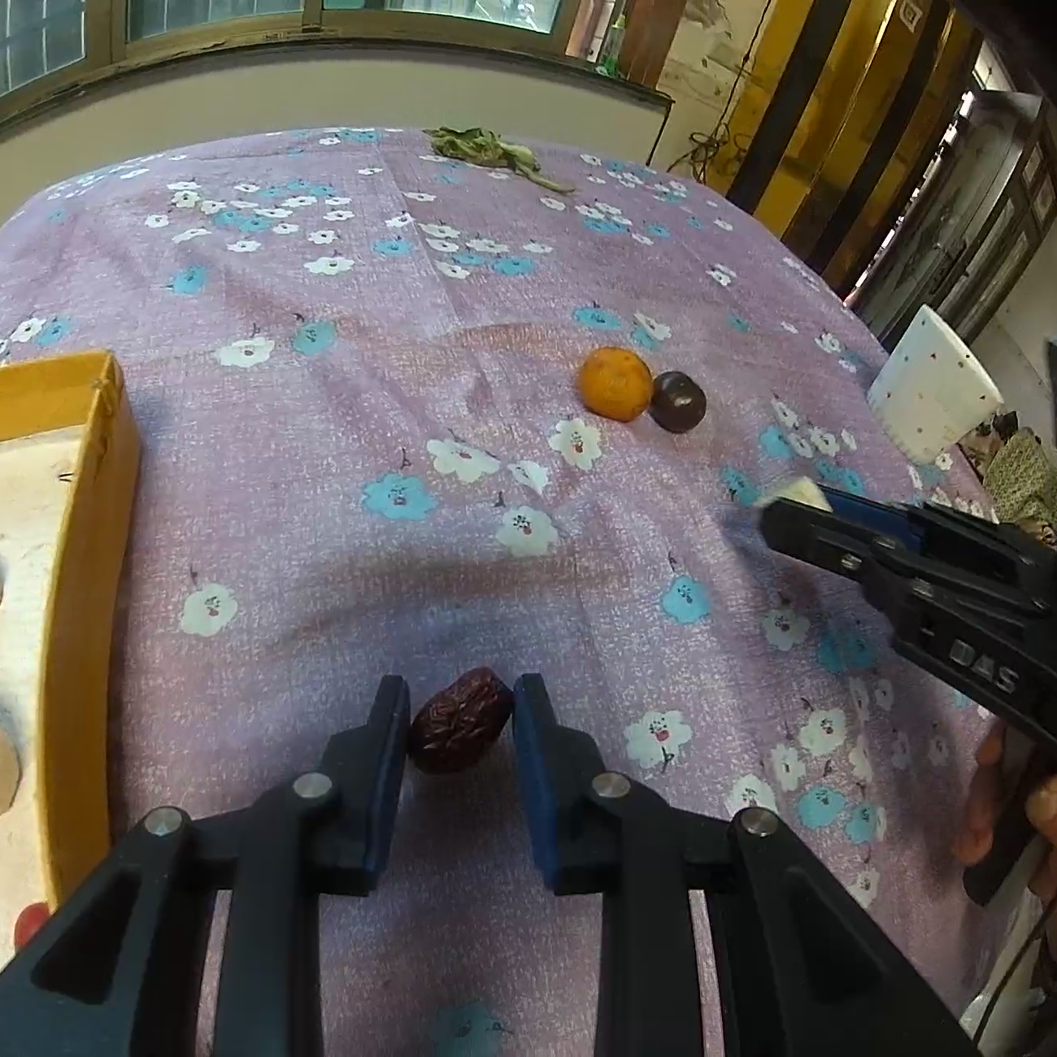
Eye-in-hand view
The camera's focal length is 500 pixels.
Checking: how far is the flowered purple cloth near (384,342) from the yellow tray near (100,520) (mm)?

138 millimeters.

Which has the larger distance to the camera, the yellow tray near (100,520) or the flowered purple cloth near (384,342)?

The flowered purple cloth.

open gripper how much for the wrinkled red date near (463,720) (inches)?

0.8 inches.

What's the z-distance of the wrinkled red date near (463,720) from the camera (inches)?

4.5 inches.

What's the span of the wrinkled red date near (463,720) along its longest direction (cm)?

3.0 centimeters.

